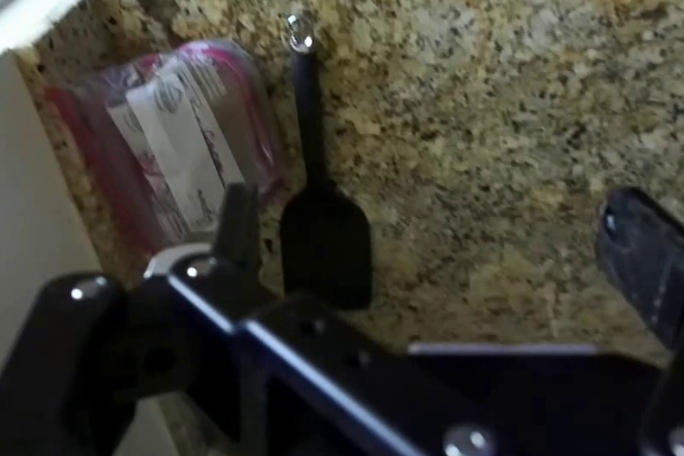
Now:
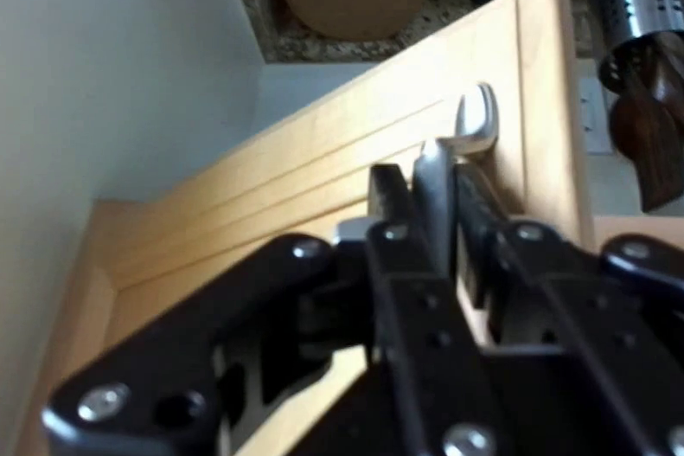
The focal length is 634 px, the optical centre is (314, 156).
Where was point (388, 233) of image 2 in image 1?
on the gripper
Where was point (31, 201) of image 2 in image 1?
out of view
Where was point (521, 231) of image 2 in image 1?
on the gripper
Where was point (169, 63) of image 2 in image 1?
out of view
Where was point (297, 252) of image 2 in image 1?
on the gripper
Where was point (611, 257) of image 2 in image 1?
on the gripper
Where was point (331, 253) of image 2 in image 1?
on the gripper
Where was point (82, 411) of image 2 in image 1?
on the gripper
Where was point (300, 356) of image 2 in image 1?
on the gripper
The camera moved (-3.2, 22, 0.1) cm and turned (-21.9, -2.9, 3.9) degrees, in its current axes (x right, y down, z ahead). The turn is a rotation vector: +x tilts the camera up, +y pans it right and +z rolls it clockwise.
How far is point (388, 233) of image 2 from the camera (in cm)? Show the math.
Match in image 1: it moves with the camera, so can't triangulate
Estimated depth ≈ 12.7 cm
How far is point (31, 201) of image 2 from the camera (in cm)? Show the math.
Match in image 1: out of view, so can't triangulate
Estimated depth ≈ 41.5 cm
